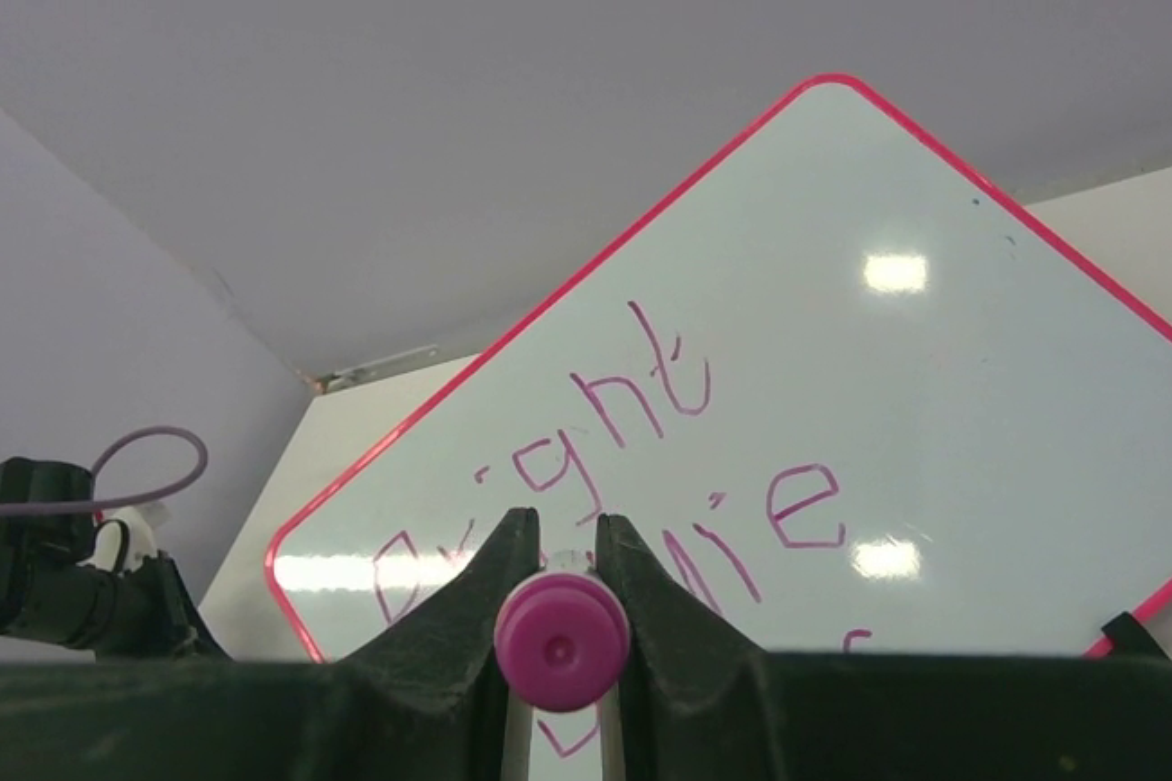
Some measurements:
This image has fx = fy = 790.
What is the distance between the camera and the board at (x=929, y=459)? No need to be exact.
36 cm

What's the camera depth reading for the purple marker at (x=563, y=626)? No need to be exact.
8 cm

